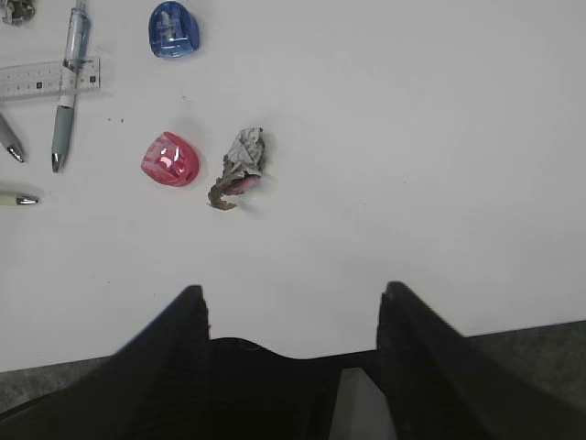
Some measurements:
Cam view up-or-down from the gripper's centerline for the pen at pixel (78,22): up
the paper at pixel (244,158) ahead of fingertips along the approach axis: 22.8 centimeters
the pen at pixel (78,22) left or right of hand: left
lateral move to align with the paper at pixel (244,158): left: 3.1 centimeters
gripper approach offset of the pen at pixel (78,22): 31.1 centimeters
